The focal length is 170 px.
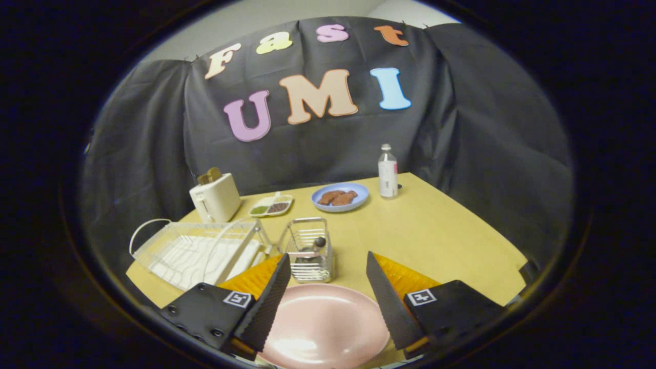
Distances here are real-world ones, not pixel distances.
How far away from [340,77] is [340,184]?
25.14 inches

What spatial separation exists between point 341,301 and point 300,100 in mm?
911

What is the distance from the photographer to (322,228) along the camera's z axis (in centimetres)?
45.4

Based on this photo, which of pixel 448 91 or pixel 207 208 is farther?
pixel 448 91

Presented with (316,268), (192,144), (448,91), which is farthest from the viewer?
(192,144)

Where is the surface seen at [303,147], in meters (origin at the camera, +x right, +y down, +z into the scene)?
(-0.142, -0.254, 0.828)

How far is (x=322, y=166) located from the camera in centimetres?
86.3

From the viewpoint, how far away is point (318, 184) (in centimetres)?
90.0

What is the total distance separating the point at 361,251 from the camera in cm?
34.5

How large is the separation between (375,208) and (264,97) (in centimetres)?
83.8

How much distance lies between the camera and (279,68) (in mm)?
650

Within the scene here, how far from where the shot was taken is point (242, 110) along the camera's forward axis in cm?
74.5

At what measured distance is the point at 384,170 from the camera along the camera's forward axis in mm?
516

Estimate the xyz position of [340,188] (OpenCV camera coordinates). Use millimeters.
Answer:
(37, -13, 675)

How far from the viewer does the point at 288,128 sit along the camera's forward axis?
79.1 centimetres

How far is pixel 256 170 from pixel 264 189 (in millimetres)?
135

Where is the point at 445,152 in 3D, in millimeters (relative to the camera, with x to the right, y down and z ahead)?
(630, -240, 746)

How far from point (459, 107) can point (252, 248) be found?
1.198 meters

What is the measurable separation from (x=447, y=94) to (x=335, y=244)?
106.7 cm

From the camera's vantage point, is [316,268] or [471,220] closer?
[316,268]

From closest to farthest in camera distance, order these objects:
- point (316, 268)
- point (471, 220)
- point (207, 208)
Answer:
point (316, 268)
point (471, 220)
point (207, 208)

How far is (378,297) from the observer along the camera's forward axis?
0.096 metres

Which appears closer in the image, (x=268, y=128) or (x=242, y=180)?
(x=268, y=128)
